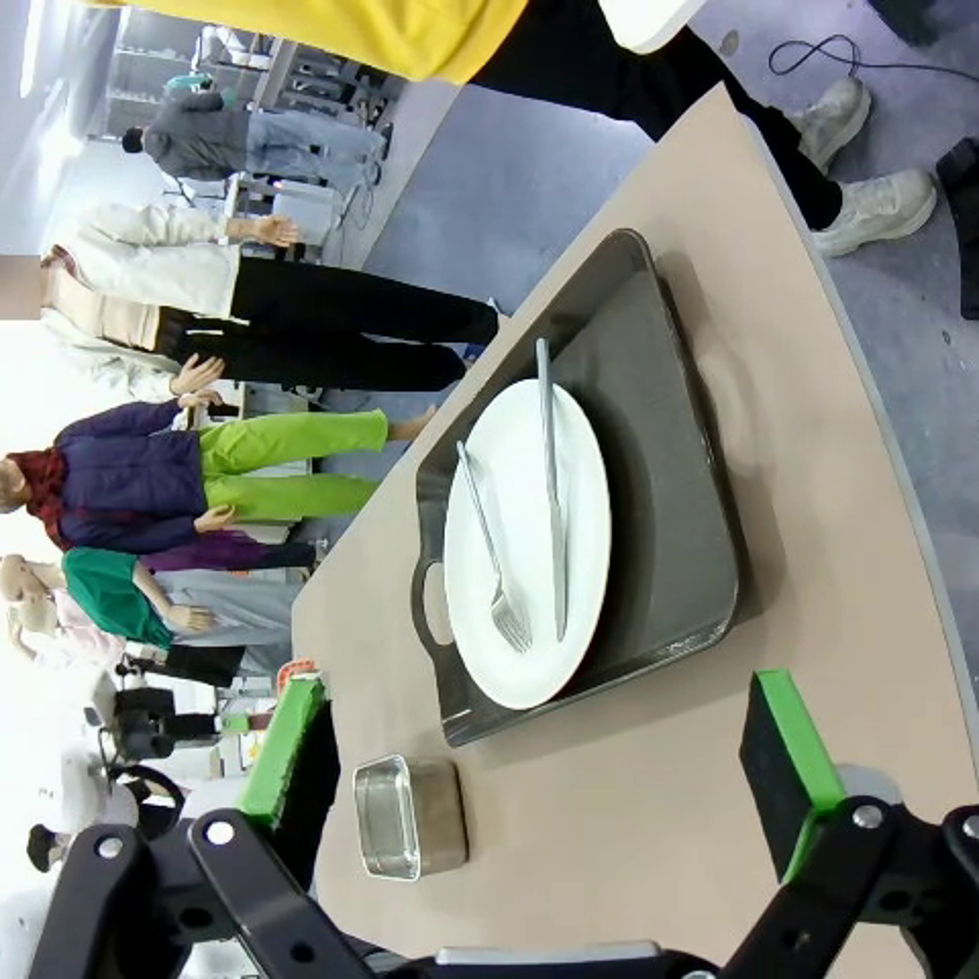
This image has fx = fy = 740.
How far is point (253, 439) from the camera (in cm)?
255.7
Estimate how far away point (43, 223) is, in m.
3.947
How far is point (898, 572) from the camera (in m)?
0.322
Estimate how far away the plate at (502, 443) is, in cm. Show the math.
True size ≈ 24.9 cm
Edge pixels: (515, 709), (538, 393)
Size in pixels = sqrt((538 - 515)^2 + (709 - 393)^2) = 317 px
Depth = focal length * true size / size in pixels = 740 * 24.9 / 317 = 58.1 cm
